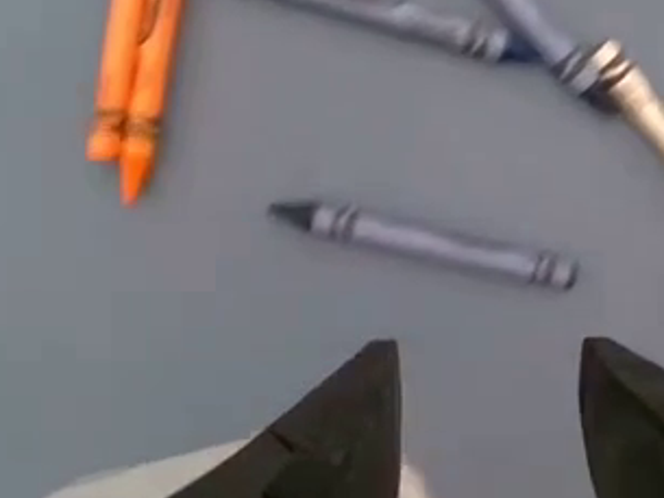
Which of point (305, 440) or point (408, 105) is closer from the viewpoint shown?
point (305, 440)

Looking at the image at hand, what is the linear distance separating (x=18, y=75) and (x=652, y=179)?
0.185m

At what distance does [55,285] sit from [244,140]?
0.225 feet

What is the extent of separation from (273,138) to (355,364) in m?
0.124

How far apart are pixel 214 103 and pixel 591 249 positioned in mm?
119

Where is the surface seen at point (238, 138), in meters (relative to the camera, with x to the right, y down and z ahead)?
(-0.026, -0.032, 0.208)

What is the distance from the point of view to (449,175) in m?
0.208

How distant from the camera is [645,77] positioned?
20.4cm

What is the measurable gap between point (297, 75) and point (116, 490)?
0.438ft

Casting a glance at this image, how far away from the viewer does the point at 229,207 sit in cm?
21.0

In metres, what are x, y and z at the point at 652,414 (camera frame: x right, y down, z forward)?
(0.035, 0.018, 0.074)

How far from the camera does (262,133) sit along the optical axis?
20.8cm

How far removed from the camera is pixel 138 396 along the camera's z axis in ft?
0.711

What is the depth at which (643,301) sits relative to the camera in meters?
0.211

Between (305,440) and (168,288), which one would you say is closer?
(305,440)

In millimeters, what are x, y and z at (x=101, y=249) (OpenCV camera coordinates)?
(-65, 0, 212)

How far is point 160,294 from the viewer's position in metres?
0.213

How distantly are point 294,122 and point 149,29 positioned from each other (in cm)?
4.6

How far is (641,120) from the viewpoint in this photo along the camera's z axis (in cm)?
20.1

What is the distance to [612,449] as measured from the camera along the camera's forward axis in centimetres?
8.7

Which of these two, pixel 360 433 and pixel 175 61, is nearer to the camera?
pixel 360 433
